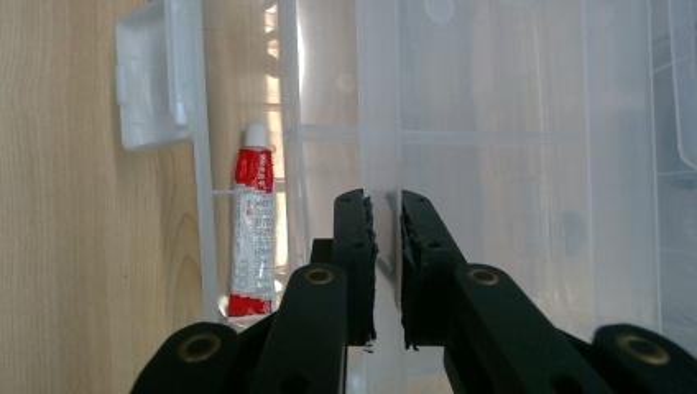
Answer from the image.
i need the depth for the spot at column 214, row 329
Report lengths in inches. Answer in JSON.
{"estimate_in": 2.4}

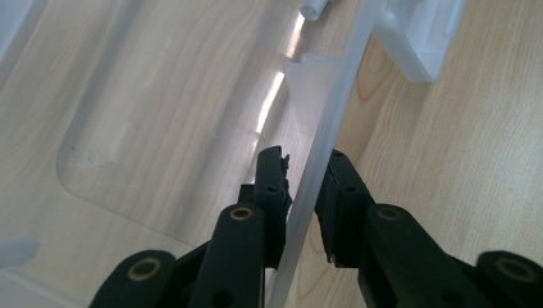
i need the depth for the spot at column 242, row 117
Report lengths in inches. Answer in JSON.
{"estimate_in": 7.5}

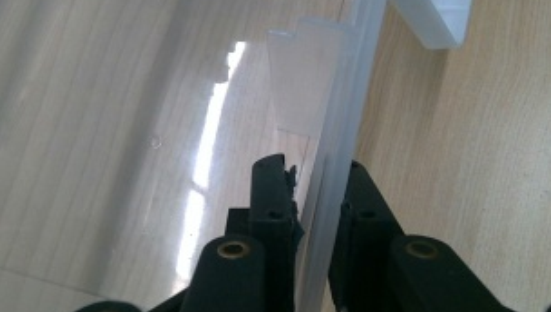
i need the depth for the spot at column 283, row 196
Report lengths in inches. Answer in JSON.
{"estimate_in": 3.5}

